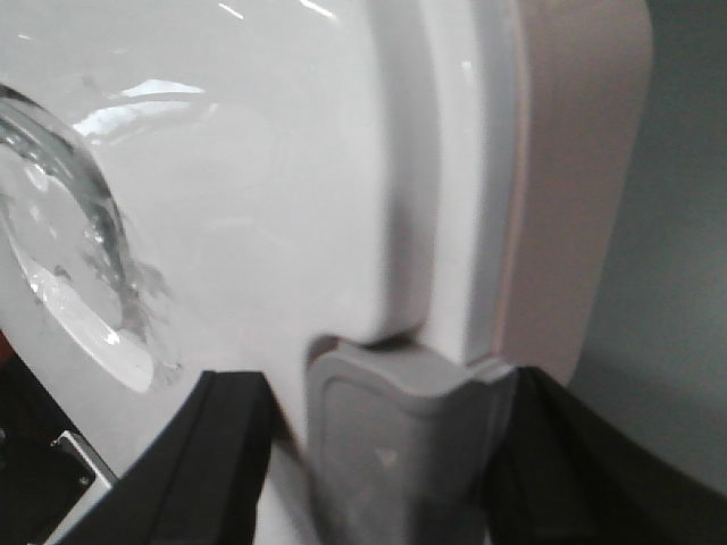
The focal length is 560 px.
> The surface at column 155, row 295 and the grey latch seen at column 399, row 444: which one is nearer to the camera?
the grey latch seen at column 399, row 444
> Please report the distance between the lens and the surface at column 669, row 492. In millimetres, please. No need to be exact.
~71 millimeters
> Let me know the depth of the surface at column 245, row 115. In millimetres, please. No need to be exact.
~91 millimeters
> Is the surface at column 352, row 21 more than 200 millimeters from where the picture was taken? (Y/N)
N
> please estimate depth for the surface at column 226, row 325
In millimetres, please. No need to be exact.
~122 millimeters
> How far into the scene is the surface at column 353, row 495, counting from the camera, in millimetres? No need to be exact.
~102 millimeters
